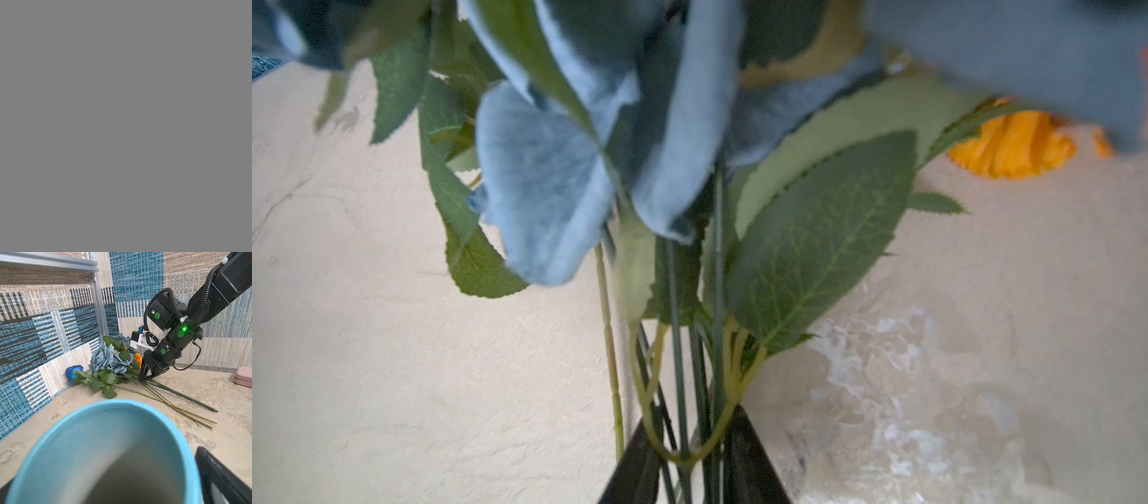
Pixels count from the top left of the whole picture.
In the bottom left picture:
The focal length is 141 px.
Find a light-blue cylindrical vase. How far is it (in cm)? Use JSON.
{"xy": [53, 433], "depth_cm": 7.3}
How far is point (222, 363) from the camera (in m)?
0.55
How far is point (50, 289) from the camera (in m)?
0.47
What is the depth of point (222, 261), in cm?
25.1
